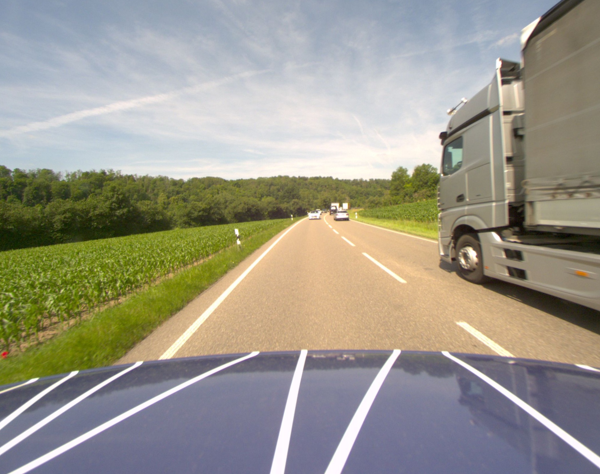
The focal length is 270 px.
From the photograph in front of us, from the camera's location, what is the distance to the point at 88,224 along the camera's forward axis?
59248 mm

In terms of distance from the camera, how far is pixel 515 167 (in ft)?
13.0

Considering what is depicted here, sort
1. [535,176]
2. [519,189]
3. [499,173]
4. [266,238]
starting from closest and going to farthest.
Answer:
[535,176]
[519,189]
[499,173]
[266,238]

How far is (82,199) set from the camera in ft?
196

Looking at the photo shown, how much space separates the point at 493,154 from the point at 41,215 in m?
74.6

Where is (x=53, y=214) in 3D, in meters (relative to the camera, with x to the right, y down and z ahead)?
(-48.27, -4.57, 54.50)

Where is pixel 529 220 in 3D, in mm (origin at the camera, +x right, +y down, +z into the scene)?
(3236, -237, 3809)

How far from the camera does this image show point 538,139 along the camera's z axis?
3.52m

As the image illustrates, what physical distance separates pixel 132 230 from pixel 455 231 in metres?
71.3

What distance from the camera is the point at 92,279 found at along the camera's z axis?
9.20 meters

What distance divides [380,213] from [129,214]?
56.8 meters

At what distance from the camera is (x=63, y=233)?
184 feet

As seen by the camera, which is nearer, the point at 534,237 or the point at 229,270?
the point at 534,237

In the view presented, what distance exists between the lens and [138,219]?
6714 cm

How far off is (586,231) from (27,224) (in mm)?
70974

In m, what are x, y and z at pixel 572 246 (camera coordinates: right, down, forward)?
(3.22, 0.10, 3.21)

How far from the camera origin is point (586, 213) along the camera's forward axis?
301 centimetres

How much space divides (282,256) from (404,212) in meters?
23.5

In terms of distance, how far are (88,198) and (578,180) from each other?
77.6 meters

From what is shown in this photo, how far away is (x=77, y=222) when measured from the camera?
2226 inches

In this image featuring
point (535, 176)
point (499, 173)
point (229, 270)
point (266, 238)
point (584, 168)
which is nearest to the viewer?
point (584, 168)

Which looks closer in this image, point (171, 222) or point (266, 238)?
point (266, 238)
